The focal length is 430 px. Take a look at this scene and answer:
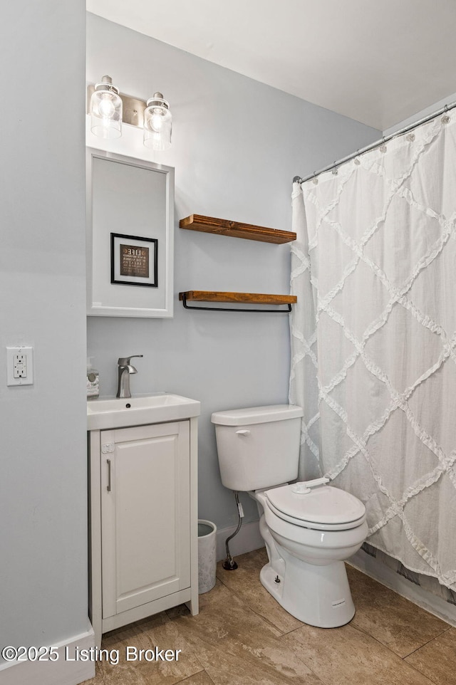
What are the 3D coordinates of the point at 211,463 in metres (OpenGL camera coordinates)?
(-0.09, -0.62, -2.20)

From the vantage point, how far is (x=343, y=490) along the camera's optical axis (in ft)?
6.81

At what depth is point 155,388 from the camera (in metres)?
2.04

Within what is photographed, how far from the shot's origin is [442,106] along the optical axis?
2.49 metres

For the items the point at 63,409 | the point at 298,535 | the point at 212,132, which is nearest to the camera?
the point at 63,409

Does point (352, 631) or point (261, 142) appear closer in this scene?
point (352, 631)

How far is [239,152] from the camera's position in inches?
90.1

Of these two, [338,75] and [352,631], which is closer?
[352,631]

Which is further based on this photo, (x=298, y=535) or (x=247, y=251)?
(x=247, y=251)

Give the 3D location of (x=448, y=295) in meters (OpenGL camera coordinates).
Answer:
(0.86, 0.18, -1.68)

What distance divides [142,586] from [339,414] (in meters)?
1.17

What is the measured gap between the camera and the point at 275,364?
2.45m

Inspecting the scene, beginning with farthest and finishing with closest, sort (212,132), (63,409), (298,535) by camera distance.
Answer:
1. (212,132)
2. (298,535)
3. (63,409)

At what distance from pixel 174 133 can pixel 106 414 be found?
4.54 ft

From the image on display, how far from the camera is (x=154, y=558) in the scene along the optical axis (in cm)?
167

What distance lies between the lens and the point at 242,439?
6.75 feet

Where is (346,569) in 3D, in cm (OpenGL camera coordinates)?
(60, -114, -217)

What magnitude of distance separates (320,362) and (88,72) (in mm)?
1710

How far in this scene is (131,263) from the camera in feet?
6.28

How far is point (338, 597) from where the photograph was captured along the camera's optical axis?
1.74m

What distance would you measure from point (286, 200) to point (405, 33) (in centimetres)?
91

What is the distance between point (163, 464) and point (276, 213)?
152 centimetres

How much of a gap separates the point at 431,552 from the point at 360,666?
20.5 inches
